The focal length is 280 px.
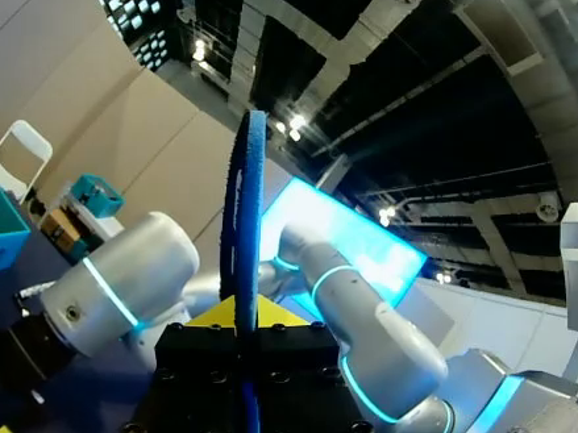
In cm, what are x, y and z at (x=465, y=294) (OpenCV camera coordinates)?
(174.6, 78.8, 226.4)

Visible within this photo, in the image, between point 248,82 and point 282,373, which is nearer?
point 282,373

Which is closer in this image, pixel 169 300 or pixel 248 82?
pixel 169 300

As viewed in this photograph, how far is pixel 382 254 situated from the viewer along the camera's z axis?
151.4 cm

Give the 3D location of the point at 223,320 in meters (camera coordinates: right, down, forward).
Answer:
(-0.024, 0.040, 0.098)

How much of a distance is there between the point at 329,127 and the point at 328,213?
474.0 cm

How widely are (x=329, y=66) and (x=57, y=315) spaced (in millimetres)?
5075

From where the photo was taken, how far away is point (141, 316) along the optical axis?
25.7cm

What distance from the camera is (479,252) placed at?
5.94m

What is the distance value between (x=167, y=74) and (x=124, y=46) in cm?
561.6

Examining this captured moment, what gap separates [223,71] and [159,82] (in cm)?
485.8

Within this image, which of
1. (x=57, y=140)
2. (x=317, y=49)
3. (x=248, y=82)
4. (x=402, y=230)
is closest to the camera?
(x=57, y=140)

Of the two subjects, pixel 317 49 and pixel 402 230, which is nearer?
pixel 317 49

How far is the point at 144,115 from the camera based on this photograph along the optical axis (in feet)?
6.85

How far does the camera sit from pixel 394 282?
56.34 inches

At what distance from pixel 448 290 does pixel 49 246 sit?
3000 mm

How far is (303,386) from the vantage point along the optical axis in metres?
0.07

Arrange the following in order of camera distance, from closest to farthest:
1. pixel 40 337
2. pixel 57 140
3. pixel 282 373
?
pixel 282 373, pixel 40 337, pixel 57 140

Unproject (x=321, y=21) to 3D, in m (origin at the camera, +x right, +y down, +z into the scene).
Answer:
(0.627, -3.015, 3.587)

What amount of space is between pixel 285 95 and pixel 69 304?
6.30 meters

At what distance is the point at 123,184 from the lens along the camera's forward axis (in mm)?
1992

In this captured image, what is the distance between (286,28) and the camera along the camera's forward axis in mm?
4109

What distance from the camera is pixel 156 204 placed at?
2032mm
